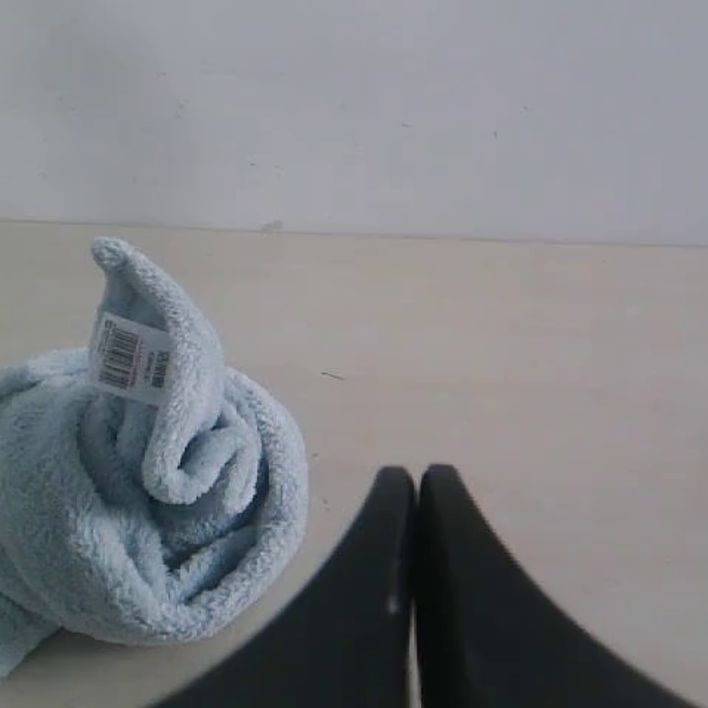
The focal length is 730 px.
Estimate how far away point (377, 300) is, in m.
0.589
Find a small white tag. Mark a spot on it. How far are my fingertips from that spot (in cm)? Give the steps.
Where the fingertips would meet: pixel (420, 520), depth ≈ 12.0 cm
Small white tag: pixel (132, 351), depth ≈ 24.4 cm
Ahead = object depth - fingertip depth = 24.4 - 12.0 = 12.4 cm
Right of the fingertips ≈ -9.6 cm
Down from the fingertips ≈ -2.4 cm
Distance = √(ahead² + right² + down²) = √(12.4² + (-9.6)² + (-2.4)²) = 15.9 cm
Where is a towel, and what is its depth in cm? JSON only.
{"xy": [132, 473], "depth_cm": 27.2}
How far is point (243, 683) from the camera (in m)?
0.062
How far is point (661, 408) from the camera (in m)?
0.461
